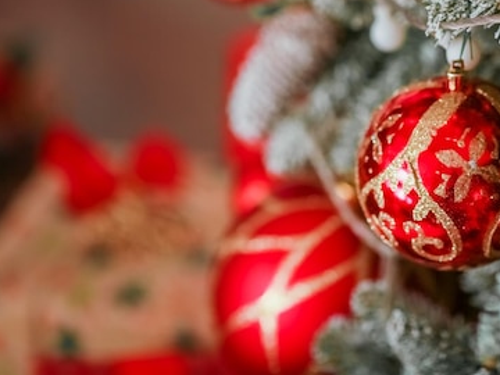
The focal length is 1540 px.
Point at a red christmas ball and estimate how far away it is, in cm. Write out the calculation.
Location: (445, 171)
Endpoints: (434, 267), (456, 74)
Size in pixels = sqrt((456 - 434)**2 + (267 - 74)**2) = 194 px
True size ~ 9.0 cm
Depth = focal length * true size / size in pixels = 1540 * 9.0 / 194 = 71.4 cm
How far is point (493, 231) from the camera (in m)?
0.712
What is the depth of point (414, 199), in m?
0.706
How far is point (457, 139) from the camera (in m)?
0.707
